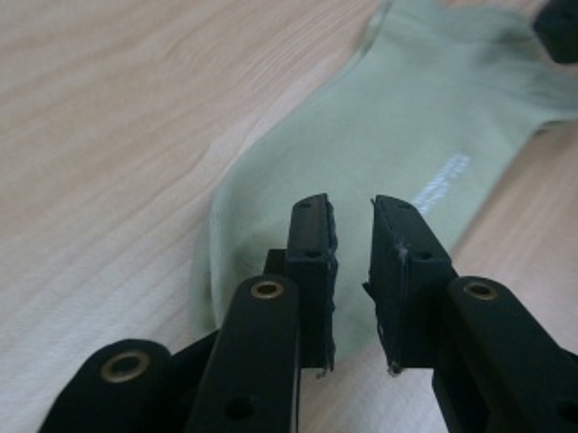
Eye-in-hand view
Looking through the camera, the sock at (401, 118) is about 6.4 inches away.
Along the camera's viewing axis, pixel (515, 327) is 2.3 inches out.
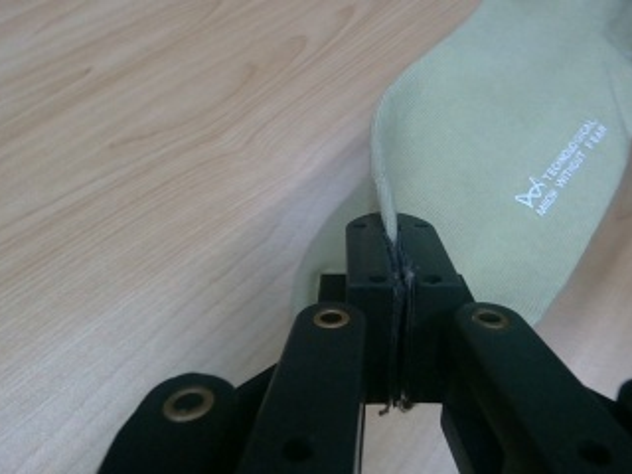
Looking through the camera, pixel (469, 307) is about 2.9 inches away.
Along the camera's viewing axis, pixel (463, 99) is 5.1 inches out.
